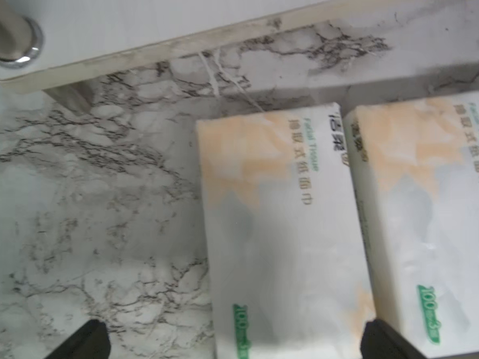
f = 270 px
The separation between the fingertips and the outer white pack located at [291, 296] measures 2 in.
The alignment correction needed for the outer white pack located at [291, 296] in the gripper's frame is 1 in right and 1 in down.
